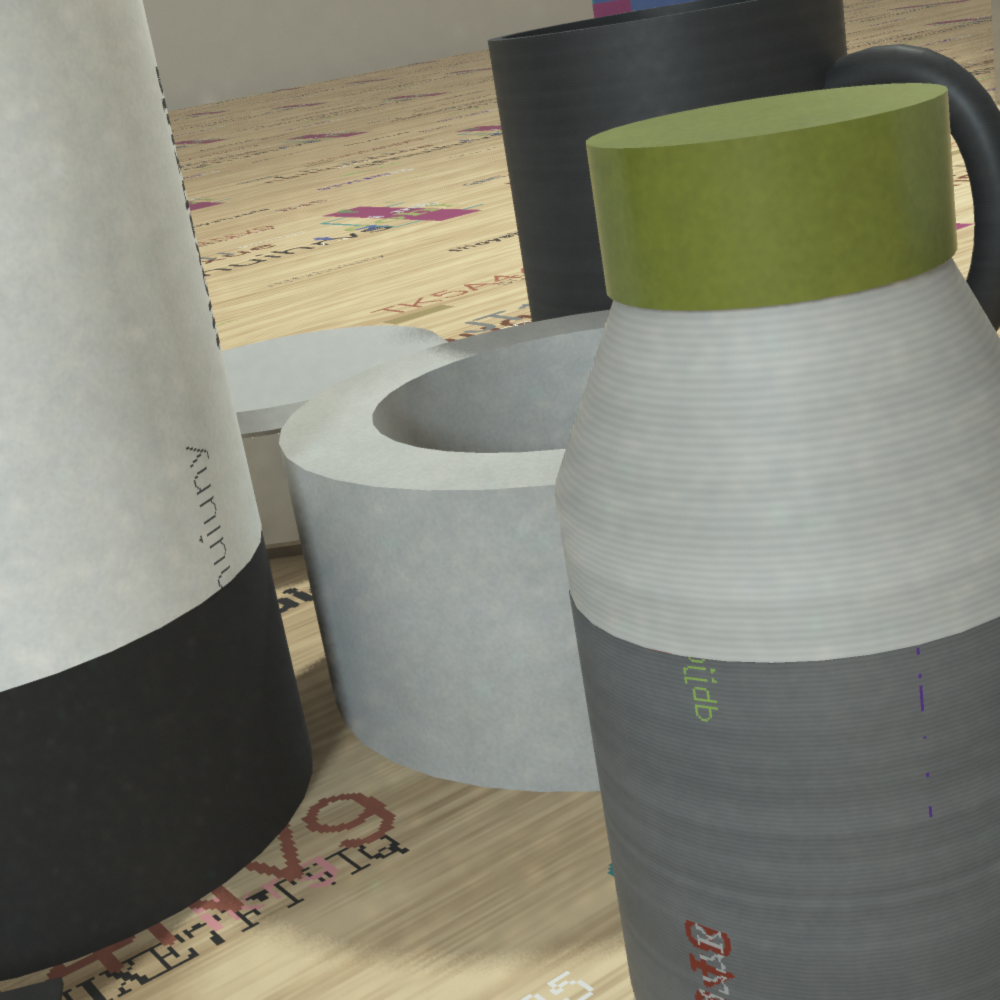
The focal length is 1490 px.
Q1. From the viewpoint of this shot, is the bottle at column 792, row 554 under 50 mm away?
A1. Nope

Q2. Which would the camera see as farther away: the point at column 891, row 350 or the point at column 185, row 267?
A2. The point at column 185, row 267

Q3. Where along the depth axis is the point at column 448, row 403, counting from the camera? Roughly is fine.
A3. Approx. 282 mm

Q4. Which is closer to the camera if you compare the point at column 372, row 194 and the point at column 340, row 505?
A4. The point at column 340, row 505

Q5. Estimate the distance that separates the bottle at column 792, row 554 and the point at column 448, row 403. Roughly is fine.
A5. Approx. 172 mm

